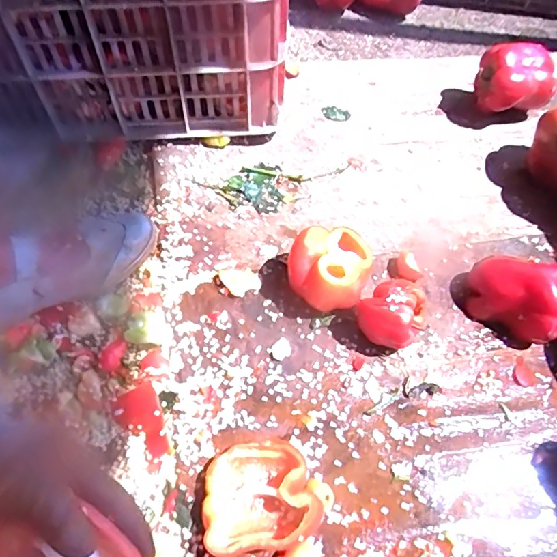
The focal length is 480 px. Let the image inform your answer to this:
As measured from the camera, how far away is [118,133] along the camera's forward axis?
640 mm

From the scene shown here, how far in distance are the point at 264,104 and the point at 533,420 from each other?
492mm

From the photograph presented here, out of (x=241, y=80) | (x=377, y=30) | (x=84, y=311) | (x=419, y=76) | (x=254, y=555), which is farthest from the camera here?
(x=377, y=30)

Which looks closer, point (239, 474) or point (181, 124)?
point (239, 474)

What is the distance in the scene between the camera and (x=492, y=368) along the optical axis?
1.655 ft

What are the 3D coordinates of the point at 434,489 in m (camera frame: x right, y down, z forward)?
(0.143, 0.193, 0.435)

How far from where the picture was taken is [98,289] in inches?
20.82

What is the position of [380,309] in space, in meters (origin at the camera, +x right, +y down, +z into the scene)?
(0.102, 0.031, 0.473)

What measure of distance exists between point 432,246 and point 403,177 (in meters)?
0.127

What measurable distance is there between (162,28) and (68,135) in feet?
0.656

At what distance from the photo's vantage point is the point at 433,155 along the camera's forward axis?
68.7 cm

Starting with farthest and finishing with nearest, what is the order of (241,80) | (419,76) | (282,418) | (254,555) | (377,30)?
(377,30) > (419,76) > (241,80) > (282,418) > (254,555)

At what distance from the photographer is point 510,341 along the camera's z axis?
20.66 inches

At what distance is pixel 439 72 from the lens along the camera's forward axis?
795mm

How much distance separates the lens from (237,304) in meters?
0.532

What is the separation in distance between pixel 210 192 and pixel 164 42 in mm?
179

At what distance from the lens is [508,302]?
1.659 ft

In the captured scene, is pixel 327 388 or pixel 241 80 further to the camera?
pixel 241 80

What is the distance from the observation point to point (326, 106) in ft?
2.359

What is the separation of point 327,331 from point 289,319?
44 millimetres

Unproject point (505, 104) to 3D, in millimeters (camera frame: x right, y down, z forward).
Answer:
(337, -259, 695)

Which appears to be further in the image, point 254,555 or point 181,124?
point 181,124

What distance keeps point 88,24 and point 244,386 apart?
0.418 m
